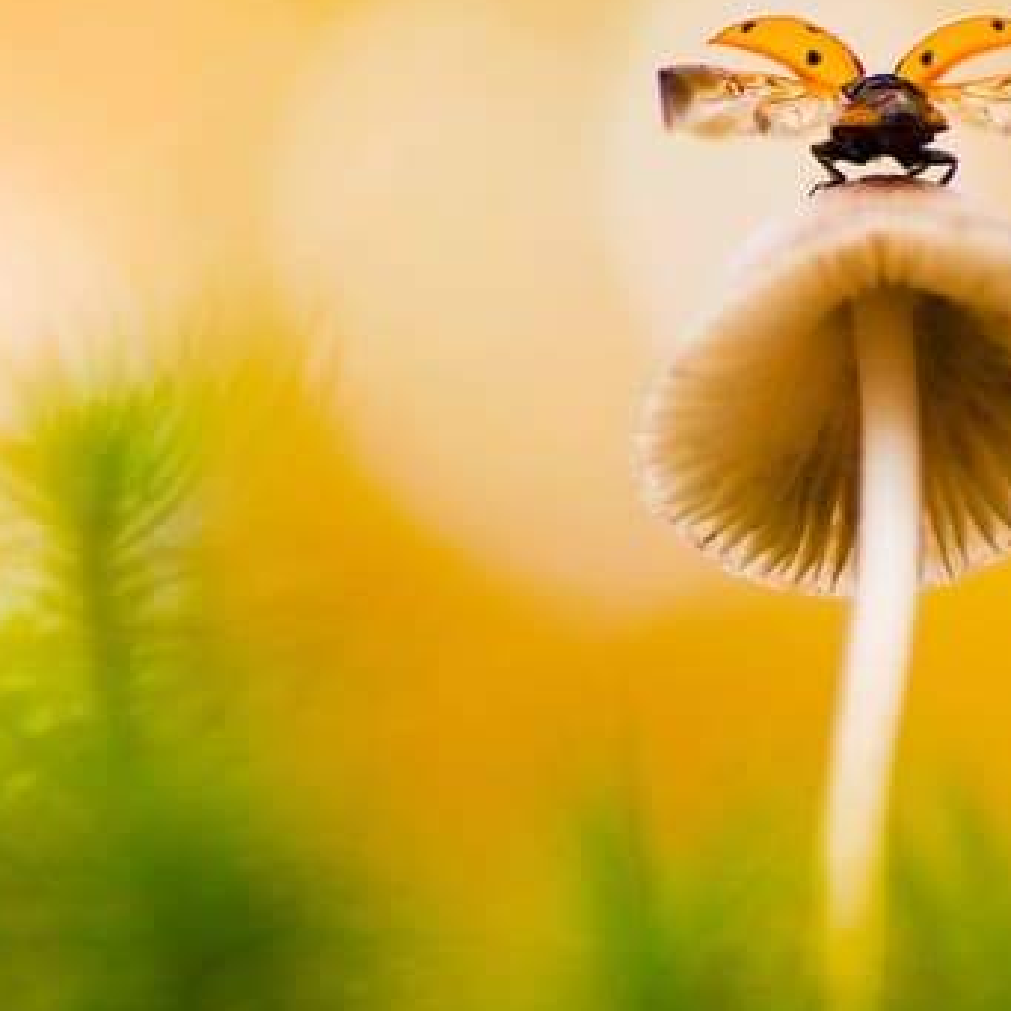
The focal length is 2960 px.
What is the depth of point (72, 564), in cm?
7.5
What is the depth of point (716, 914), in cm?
6.0
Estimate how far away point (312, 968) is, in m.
0.065
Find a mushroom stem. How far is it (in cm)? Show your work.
Pixel: (876, 618)
Edges: (846, 973), (899, 292)
Apparent size = sqrt((899 - 846)^2 + (973 - 292)^2) = 683 px
True size: about 2.2 cm
Depth = focal length * true size / apparent size = 2960 * 2.2 / 683 = 9.5 cm
